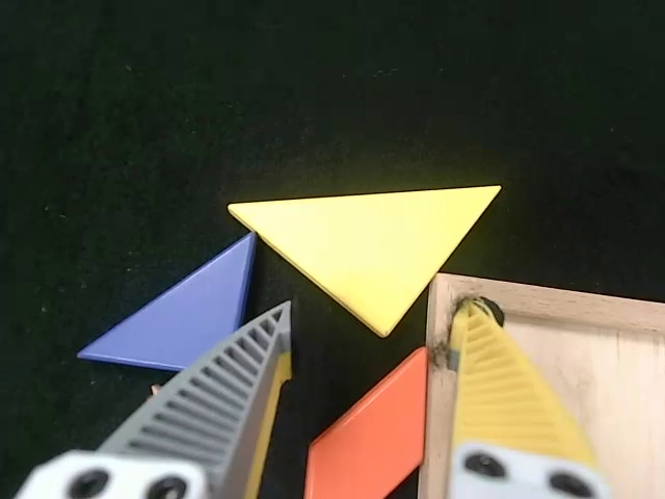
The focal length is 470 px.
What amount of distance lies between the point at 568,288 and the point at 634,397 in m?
0.040

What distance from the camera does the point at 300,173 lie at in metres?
0.169

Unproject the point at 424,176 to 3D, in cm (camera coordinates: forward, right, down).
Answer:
(17.1, 3.7, -2.4)

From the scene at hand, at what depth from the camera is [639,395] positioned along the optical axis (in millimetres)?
154

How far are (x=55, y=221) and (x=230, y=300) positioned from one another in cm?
6.7

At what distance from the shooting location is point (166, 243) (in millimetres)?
159

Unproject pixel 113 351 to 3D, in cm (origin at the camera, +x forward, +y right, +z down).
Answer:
(14.1, -6.2, 3.2)

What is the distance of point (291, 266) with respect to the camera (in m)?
0.159

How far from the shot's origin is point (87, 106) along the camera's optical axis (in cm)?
17.0

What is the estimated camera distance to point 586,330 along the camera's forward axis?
0.158 metres

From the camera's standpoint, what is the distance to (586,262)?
6.53 inches

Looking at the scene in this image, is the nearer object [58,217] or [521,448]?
[521,448]

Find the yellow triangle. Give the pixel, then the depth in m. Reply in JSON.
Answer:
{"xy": [374, 244], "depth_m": 0.158}

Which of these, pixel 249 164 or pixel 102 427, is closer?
pixel 102 427

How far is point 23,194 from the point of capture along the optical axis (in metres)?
0.161

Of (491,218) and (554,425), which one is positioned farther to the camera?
(491,218)

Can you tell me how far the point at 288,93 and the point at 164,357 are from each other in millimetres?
102

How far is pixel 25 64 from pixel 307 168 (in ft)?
0.361
